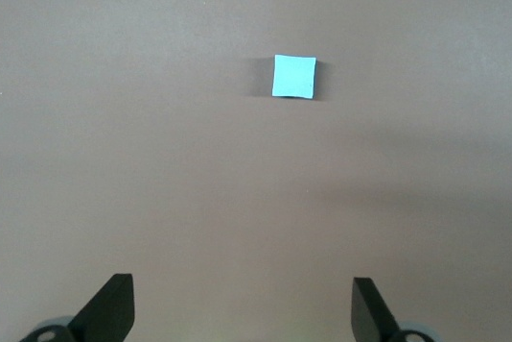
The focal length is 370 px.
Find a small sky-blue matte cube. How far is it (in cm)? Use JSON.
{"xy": [294, 71], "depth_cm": 53.8}
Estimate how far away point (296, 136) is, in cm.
62.1
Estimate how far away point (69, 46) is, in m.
0.610
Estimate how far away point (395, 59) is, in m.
0.586
